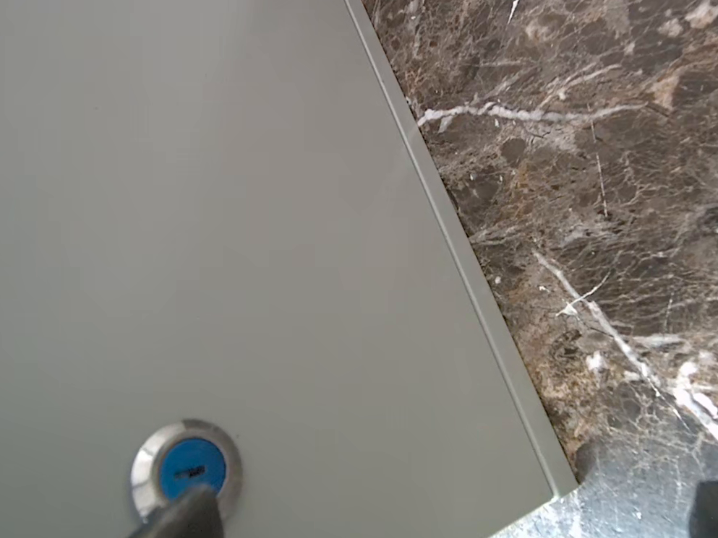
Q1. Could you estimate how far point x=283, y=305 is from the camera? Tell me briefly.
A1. Point x=283, y=305 lies at roughly 18.4 centimeters from the camera.

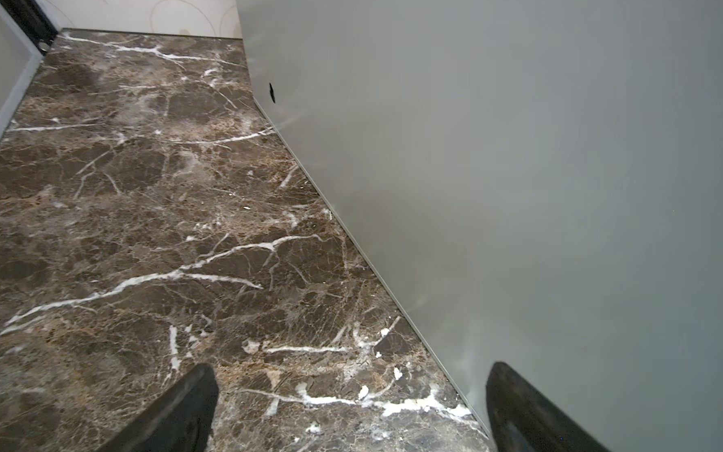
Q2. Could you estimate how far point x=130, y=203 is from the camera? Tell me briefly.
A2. Point x=130, y=203 lies at roughly 30.8 centimeters from the camera.

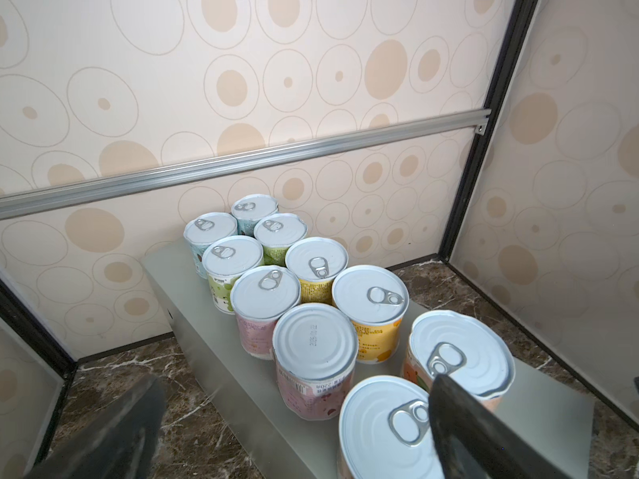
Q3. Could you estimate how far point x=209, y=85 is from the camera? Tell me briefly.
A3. Point x=209, y=85 lies at roughly 49.2 centimeters from the camera.

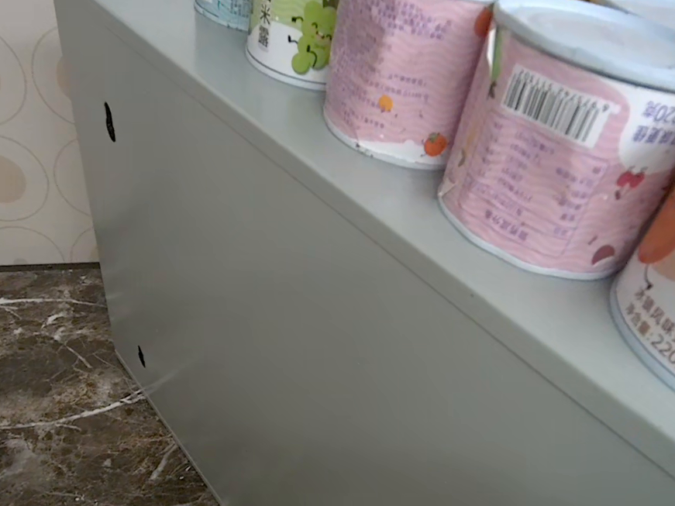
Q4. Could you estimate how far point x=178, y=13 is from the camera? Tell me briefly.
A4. Point x=178, y=13 lies at roughly 31.6 centimeters from the camera.

